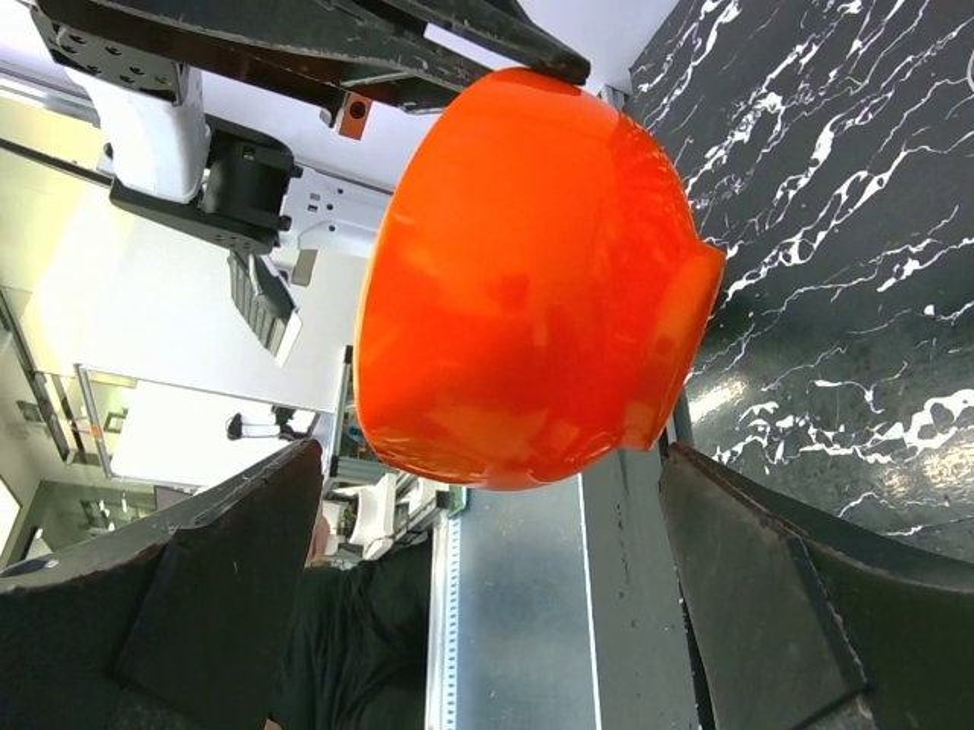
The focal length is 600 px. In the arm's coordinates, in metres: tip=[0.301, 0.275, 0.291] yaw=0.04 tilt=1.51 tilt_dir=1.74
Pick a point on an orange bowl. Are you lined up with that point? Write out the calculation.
Orange bowl: pixel (542, 282)
Going straight down, the gripper lands at: (485, 449)
Error right in the picture ≈ 0.049 m
Error up in the picture ≈ 0.012 m
Picture right, in the arm's axes = (cos(yaw), sin(yaw)) = (cos(0.04), sin(0.04)) = (0.999, 0.040)
Picture up, in the arm's axes = (-sin(yaw), cos(yaw)) = (-0.040, 0.999)
Move = error right · picture right + error up · picture up = 0.049 · (0.999, 0.040) + 0.012 · (-0.040, 0.999) = (0.048, 0.014) m
New position = tip + move = (0.301, 0.275) + (0.048, 0.014) = (0.349, 0.289) m
Distance to move = √(0.048² + 0.014²) = 0.050 m
Lined up (within 0.02 m)? 0.050 ≥ 0.02, so no
